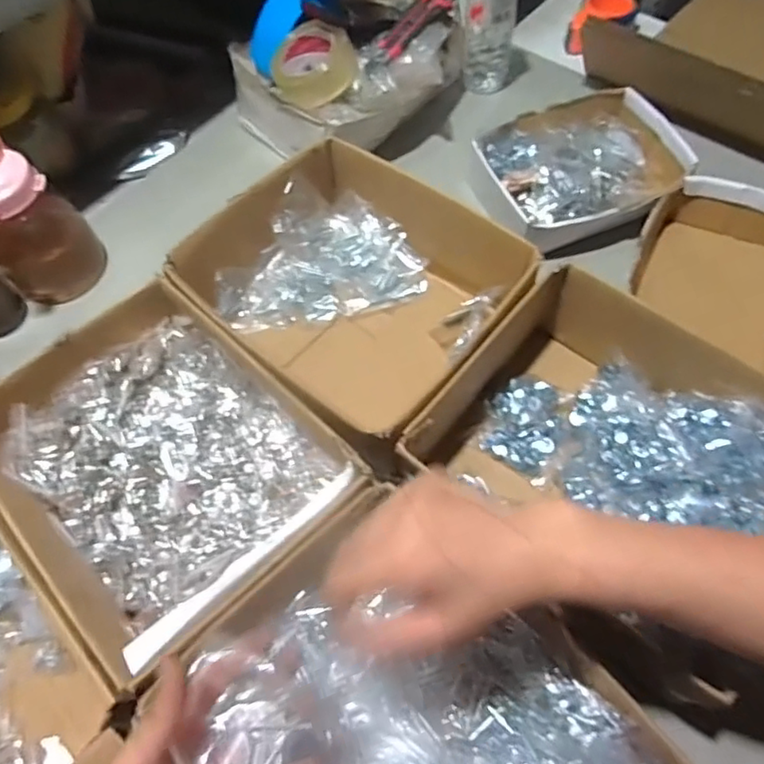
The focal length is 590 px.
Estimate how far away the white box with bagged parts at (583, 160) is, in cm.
76.5
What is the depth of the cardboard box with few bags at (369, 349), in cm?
66.8
